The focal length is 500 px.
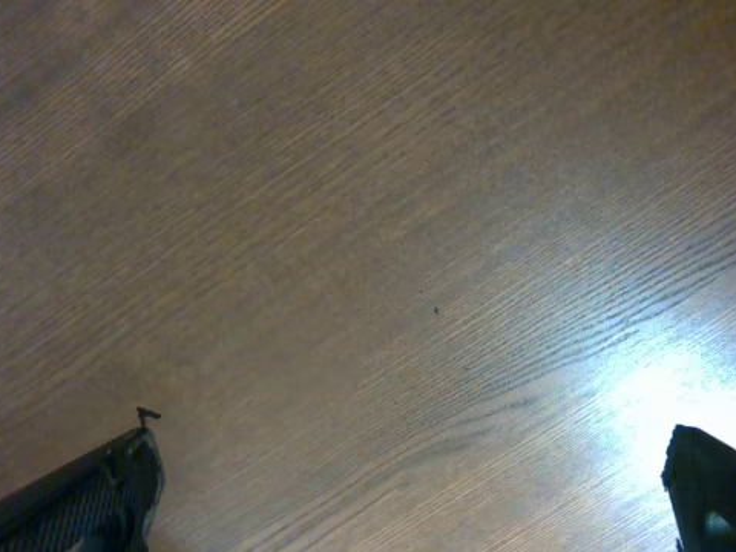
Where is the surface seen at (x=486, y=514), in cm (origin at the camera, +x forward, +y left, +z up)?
(31.6, -7.7, -15.4)

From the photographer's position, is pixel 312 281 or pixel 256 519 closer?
pixel 312 281

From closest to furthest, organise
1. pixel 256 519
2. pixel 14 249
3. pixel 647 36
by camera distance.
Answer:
1. pixel 647 36
2. pixel 14 249
3. pixel 256 519

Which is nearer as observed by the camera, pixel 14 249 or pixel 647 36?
pixel 647 36

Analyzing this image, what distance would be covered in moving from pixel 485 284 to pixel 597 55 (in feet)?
0.473

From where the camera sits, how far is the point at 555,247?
0.288m

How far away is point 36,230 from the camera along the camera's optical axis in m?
0.292

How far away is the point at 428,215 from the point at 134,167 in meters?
0.167

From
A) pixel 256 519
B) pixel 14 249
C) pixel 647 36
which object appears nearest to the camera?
pixel 647 36

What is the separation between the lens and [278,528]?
319 millimetres

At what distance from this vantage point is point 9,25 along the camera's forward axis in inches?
10.85

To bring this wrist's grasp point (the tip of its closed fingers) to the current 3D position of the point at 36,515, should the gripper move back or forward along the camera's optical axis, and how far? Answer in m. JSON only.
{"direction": "back", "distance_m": 0.027}

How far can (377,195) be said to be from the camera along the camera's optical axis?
0.285 m

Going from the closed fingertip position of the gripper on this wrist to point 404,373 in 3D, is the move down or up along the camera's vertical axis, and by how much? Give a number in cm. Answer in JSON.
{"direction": "down", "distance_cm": 2.5}

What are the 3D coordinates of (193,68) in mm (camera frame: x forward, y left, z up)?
(277, 94, 113)

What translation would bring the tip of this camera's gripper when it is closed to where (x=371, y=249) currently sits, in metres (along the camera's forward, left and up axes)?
(0.196, 0.004, 0.050)

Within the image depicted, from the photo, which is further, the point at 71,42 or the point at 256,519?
the point at 256,519

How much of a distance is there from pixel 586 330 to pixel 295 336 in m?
0.177

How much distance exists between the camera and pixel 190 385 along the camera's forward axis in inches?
12.00

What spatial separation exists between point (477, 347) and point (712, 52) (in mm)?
217

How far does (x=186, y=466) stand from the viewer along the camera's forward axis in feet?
1.027

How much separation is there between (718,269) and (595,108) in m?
0.125

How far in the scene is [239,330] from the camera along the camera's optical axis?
29.9cm

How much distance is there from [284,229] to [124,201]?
90mm

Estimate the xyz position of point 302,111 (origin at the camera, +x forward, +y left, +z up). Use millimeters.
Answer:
(279, 36, 92)

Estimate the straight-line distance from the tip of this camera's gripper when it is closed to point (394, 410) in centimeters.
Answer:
21.7

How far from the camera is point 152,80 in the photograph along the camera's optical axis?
0.912 ft
